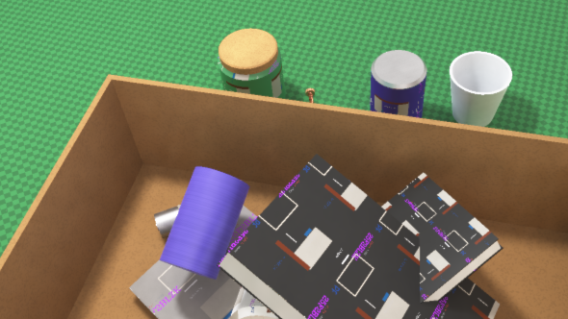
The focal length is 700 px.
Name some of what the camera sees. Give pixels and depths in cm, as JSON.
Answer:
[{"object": "jar", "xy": [251, 63], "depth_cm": 95.0}, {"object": "mug", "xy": [205, 222], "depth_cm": 76.3}, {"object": "cup", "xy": [477, 79], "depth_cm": 99.5}, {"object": "book", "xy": [357, 285], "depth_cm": 66.3}]

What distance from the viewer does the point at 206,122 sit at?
0.88 metres

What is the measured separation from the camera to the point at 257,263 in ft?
2.08

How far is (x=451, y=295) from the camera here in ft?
2.31

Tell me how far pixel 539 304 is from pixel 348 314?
0.969ft

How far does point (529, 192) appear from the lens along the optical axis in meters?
0.82

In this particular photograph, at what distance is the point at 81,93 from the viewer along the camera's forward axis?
3.584 feet

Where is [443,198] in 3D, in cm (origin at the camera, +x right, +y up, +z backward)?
(17.2, -4.2, -74.9)

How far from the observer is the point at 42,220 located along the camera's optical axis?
0.76 metres

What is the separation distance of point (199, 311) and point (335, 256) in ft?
0.70

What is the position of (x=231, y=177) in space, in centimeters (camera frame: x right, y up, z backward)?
(-5.8, -2.0, -77.7)

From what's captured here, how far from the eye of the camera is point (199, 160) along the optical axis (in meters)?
0.95

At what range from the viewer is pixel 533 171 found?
0.79 meters
